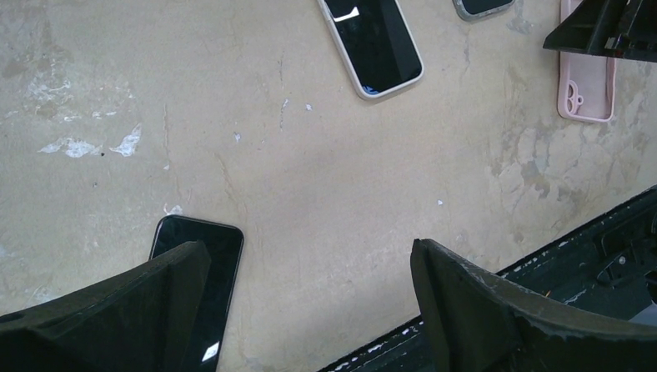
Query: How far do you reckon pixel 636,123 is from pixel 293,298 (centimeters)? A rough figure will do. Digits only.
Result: 48
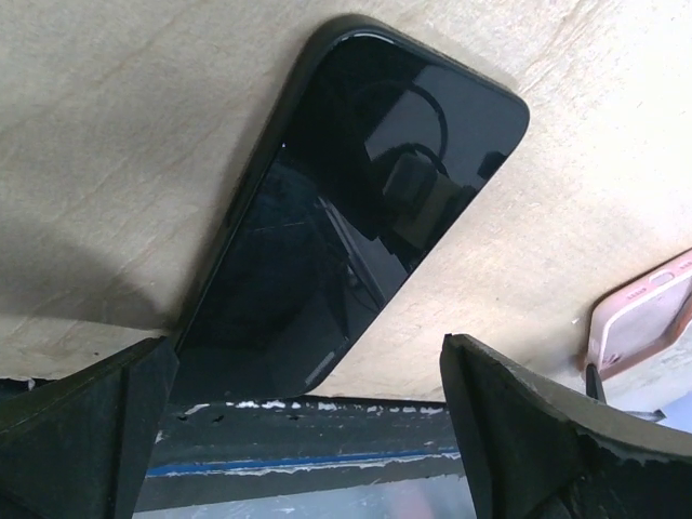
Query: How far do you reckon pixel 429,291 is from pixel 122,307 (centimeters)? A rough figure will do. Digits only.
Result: 12
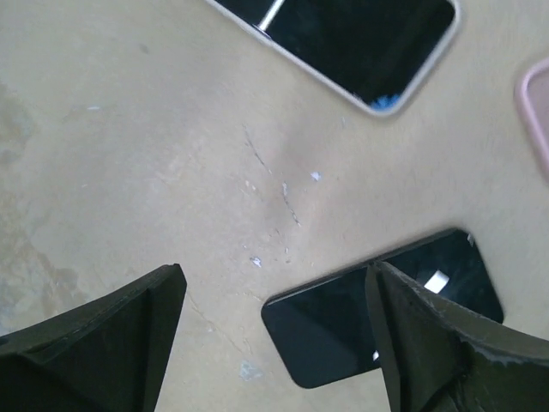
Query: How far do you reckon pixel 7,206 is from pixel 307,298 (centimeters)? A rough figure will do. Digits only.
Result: 23
